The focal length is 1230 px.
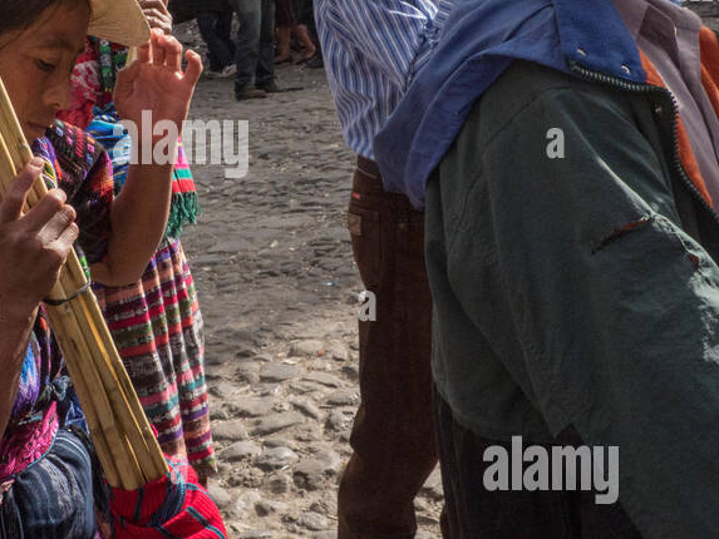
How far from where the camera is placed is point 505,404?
66.5 inches

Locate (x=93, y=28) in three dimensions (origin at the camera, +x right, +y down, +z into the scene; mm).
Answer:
(-434, -397, 1963)

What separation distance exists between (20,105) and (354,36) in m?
1.66

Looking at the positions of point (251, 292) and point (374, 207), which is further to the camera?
point (251, 292)

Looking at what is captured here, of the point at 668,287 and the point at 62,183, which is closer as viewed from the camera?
the point at 668,287

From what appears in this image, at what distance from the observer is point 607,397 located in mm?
1466

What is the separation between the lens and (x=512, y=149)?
59.9 inches

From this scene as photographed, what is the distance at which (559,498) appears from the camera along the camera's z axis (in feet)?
5.51

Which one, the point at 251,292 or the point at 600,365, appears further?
the point at 251,292

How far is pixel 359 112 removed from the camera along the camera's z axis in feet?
10.7

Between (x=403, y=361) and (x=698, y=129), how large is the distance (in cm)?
157

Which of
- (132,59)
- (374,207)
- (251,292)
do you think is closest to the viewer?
(132,59)

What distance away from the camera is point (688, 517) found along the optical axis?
4.67 feet

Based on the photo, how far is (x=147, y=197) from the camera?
6.80ft

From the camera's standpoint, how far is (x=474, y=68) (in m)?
1.59

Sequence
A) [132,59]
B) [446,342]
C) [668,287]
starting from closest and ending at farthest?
[668,287], [446,342], [132,59]

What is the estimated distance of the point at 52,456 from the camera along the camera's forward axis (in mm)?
1803

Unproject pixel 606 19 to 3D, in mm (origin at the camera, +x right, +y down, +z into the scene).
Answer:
(310, -319, 1602)

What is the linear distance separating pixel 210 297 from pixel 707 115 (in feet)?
15.4

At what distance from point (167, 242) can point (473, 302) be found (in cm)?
177

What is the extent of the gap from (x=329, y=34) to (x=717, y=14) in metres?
10.4

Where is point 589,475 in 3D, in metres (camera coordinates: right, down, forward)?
(0.27, 0.25, 1.55)

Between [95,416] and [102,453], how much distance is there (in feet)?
0.17
